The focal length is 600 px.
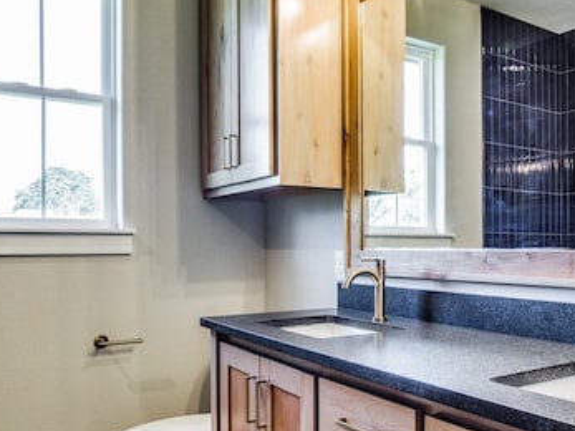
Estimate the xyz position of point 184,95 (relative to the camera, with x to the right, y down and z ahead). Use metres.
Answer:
(-0.46, -0.54, 2.89)

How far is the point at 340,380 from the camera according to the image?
1.34m

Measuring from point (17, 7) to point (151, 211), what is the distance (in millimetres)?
961

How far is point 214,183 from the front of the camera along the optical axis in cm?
274

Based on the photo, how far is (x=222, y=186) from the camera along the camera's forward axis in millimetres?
2669

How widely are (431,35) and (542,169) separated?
2.27 ft

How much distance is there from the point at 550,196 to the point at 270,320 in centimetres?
98

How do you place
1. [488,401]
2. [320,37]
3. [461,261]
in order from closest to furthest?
[488,401]
[461,261]
[320,37]

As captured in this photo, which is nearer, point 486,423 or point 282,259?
point 486,423

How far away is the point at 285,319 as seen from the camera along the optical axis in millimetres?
2046

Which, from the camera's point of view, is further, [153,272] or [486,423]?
[153,272]

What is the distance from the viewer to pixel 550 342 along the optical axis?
1435 millimetres

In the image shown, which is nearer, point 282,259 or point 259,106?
point 259,106

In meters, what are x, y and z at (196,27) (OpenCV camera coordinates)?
(-0.41, -0.86, 2.93)

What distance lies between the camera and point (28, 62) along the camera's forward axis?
2684mm

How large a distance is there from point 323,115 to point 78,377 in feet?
4.90

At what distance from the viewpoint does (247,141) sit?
2410mm

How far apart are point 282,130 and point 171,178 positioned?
0.83 metres

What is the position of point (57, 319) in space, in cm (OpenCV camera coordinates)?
(-93, 43, 260)

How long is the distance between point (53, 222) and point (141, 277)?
0.41m

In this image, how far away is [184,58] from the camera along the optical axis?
2.90m

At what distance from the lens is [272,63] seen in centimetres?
225

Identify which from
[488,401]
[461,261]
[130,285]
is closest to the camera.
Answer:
[488,401]
